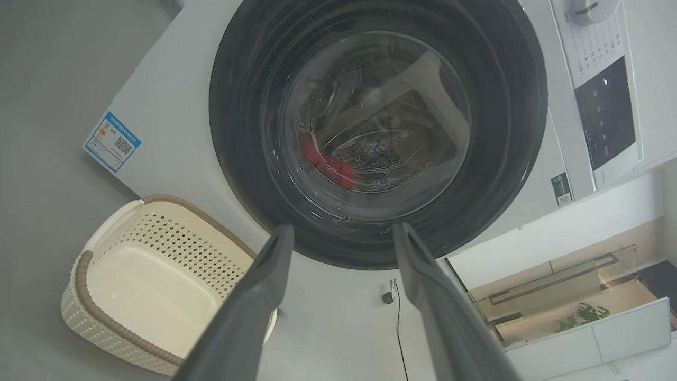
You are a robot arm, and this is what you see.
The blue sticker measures 7 centimeters across.
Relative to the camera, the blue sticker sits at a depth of 41 centimeters.
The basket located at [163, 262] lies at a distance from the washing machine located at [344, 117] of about 42 centimeters.
